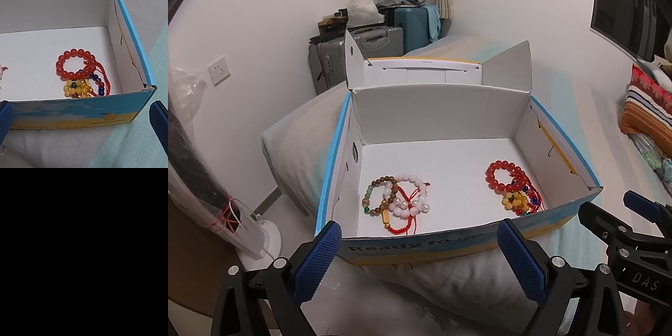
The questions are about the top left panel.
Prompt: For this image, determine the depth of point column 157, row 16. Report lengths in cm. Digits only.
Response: 40.8

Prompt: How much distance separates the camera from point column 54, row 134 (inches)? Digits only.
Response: 10.2

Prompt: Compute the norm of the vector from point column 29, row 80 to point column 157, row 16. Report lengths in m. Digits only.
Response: 0.358

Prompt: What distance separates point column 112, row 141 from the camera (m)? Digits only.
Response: 0.251

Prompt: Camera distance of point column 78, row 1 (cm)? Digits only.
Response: 31.2

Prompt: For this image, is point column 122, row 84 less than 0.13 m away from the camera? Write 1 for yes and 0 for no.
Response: 0

